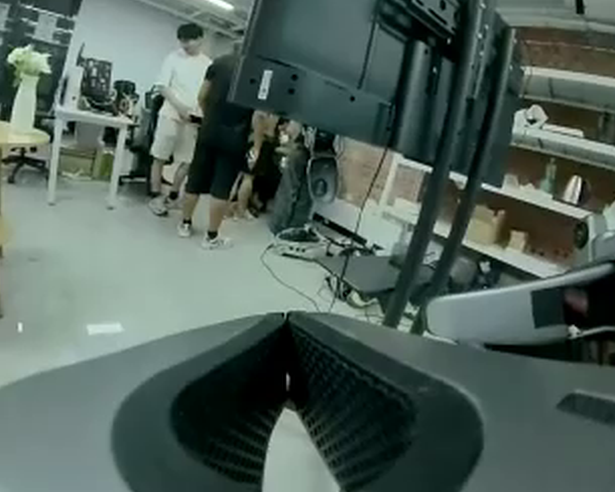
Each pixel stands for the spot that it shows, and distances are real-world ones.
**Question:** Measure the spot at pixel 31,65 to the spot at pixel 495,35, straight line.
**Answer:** Approx. 1.69 meters

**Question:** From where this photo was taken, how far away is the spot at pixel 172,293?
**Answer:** Approx. 1.60 meters

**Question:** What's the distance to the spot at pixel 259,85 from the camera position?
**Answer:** Approx. 0.54 meters

